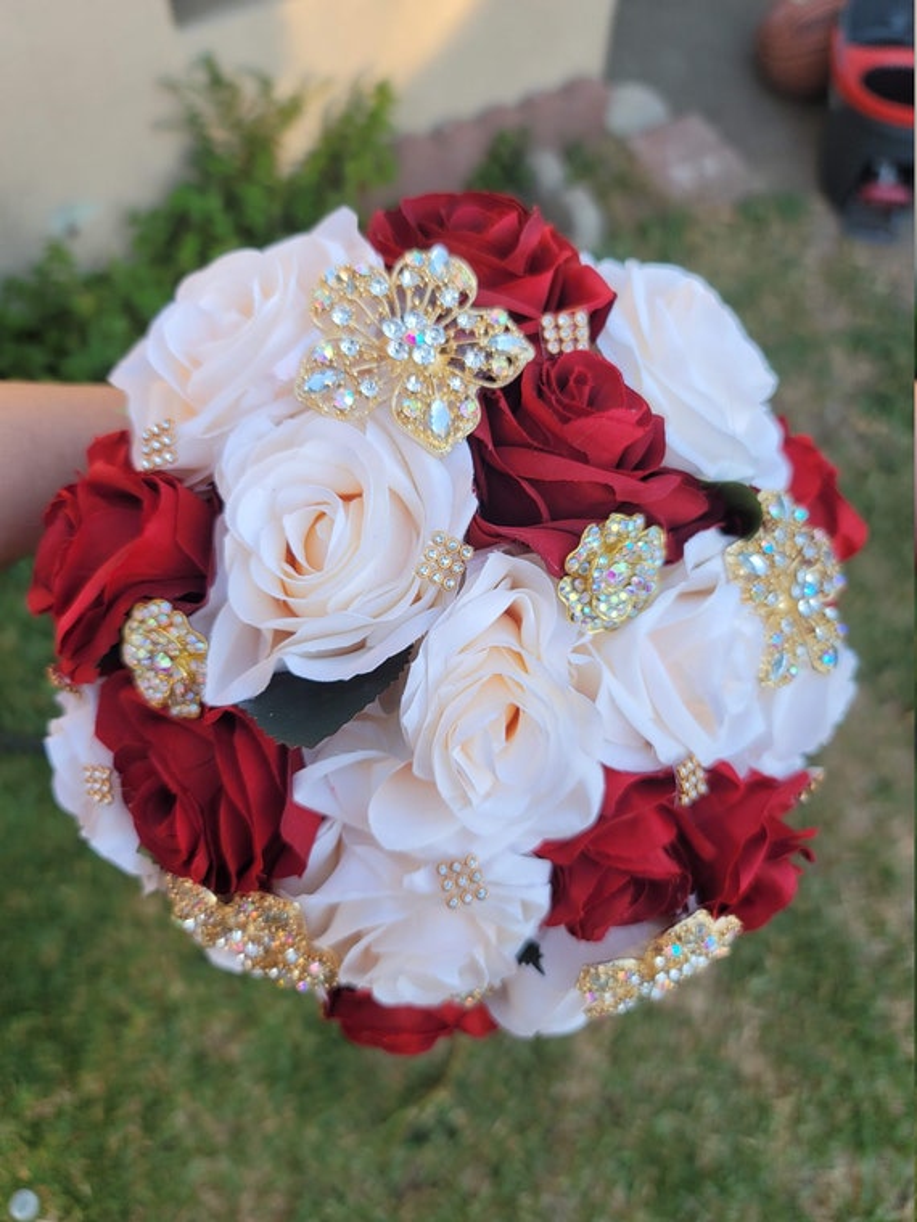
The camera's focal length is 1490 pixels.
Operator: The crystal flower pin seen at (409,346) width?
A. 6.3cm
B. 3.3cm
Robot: A.
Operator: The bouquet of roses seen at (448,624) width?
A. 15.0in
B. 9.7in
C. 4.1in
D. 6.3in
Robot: B.
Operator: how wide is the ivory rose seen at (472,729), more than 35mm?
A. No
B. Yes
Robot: B.
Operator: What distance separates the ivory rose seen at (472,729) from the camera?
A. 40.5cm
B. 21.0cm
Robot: A.
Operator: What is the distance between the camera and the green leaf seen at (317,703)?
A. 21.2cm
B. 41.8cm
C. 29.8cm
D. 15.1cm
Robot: B.
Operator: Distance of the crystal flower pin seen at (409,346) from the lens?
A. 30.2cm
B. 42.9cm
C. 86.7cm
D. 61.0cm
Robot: B.
